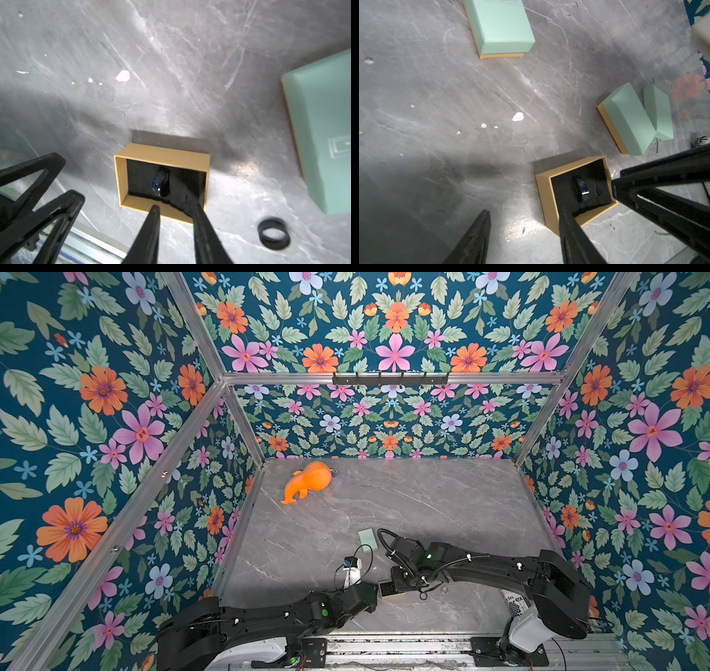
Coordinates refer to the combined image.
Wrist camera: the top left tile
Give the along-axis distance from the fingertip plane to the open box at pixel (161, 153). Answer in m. around 0.043 m
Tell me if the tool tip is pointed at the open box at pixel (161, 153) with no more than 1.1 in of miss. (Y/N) Y
